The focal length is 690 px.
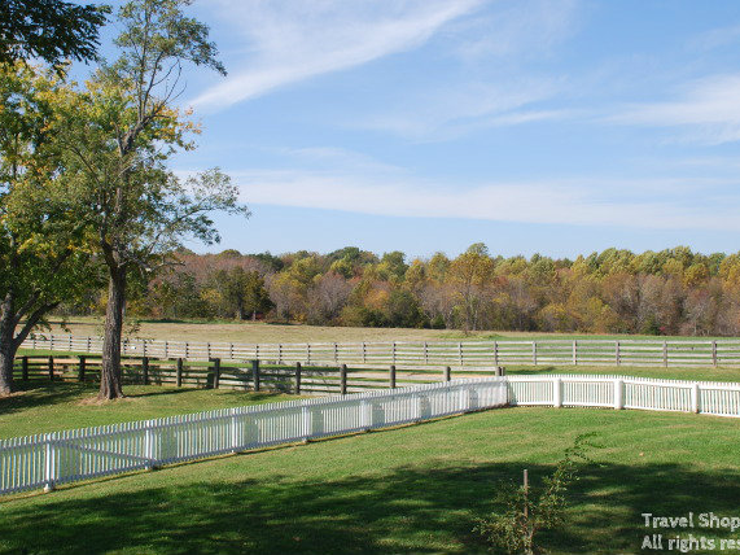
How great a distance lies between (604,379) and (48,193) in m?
20.3

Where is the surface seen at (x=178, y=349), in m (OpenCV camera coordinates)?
(-12.51, 4.70, 45.30)

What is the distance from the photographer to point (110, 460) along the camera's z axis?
14506mm

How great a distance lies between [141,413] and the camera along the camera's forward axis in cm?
2518

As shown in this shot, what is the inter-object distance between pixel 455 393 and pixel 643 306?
60.4 metres

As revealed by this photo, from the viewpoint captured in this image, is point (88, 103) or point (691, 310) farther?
point (691, 310)

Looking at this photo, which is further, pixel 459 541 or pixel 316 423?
pixel 316 423

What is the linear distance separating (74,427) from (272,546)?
16656 mm

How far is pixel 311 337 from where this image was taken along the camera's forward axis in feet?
211

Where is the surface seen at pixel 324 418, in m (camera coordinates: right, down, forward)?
(-1.16, 3.61, 17.75)

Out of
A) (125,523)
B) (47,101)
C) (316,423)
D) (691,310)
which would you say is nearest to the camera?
(125,523)

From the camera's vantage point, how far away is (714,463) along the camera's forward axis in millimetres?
11499

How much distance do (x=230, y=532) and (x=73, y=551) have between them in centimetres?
192

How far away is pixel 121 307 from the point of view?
2881 cm

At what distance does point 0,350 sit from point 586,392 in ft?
86.8

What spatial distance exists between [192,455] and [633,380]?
11.7 metres

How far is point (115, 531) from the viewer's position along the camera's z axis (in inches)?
375

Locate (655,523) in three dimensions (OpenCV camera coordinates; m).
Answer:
(3.60, 3.10, 8.63)

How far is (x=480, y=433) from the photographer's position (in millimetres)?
16246

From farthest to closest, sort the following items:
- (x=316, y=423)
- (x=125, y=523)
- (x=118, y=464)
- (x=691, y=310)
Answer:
(x=691, y=310), (x=316, y=423), (x=118, y=464), (x=125, y=523)

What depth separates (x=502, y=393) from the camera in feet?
69.3

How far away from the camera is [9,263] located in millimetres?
29179

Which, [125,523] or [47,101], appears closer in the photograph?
[125,523]
